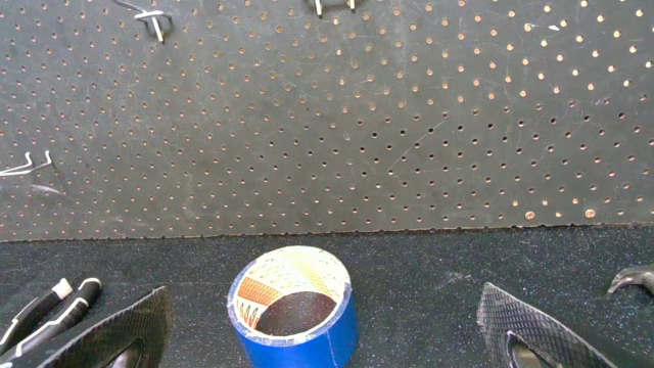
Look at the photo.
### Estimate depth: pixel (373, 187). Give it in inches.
13.1 inches.

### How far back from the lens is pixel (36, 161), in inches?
15.5 inches.

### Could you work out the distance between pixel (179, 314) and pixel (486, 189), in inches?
12.0 inches.

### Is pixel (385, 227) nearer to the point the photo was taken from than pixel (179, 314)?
No.

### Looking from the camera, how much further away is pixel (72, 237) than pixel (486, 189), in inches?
4.6 inches.

